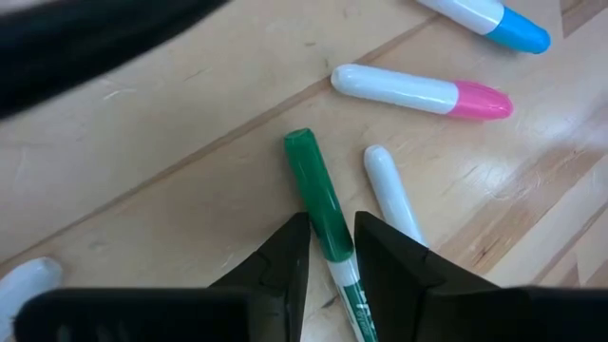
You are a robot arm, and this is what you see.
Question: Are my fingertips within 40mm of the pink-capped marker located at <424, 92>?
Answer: No.

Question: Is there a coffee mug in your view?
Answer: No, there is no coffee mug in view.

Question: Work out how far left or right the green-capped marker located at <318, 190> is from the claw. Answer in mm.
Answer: It's 6mm left.

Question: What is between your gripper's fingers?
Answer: A green and white marker is between my gripper's fingers.

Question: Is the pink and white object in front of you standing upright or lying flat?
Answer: Lying flat.

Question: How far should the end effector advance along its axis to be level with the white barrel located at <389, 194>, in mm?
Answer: Approximately 6mm.

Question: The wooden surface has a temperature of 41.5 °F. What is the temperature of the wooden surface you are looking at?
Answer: 41.5 °F

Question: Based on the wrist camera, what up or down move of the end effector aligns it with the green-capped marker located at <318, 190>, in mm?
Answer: Move 17mm up.

